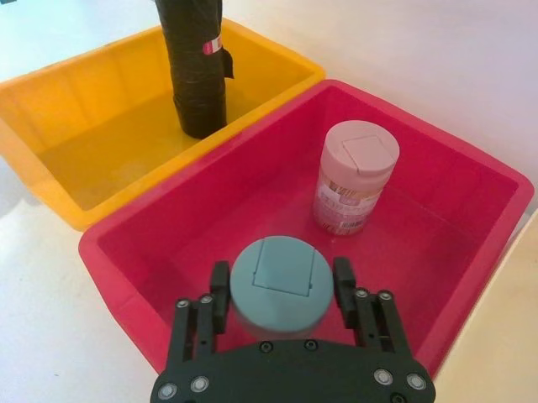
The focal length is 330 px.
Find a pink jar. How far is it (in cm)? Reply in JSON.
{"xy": [361, 151], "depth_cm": 21.1}
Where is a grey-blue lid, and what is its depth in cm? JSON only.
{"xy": [281, 281], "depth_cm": 15.9}
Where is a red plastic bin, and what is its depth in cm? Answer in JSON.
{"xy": [432, 239], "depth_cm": 26.6}
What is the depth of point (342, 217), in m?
0.244
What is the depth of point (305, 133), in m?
0.292
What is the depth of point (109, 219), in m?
0.189
